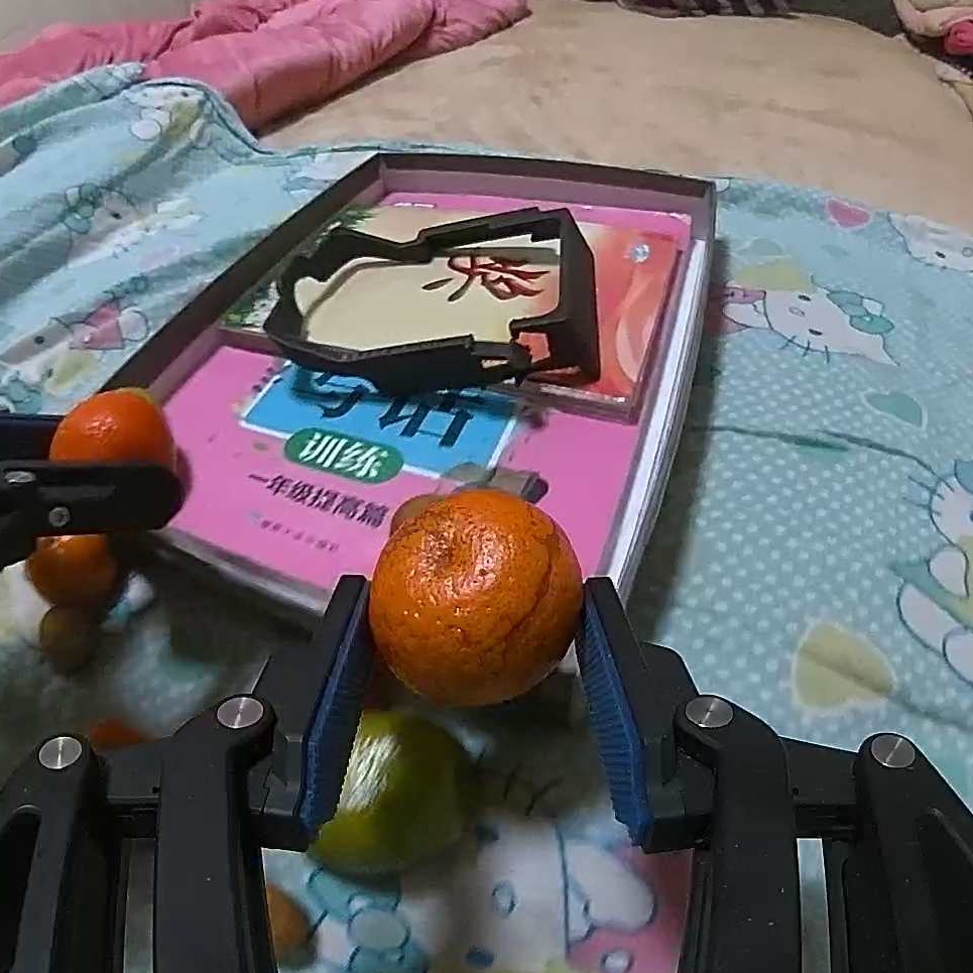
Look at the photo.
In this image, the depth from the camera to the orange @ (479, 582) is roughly 10.1 centimetres.
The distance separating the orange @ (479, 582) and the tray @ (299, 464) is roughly 15.3 centimetres.
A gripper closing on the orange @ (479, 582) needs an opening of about 4.0 centimetres.
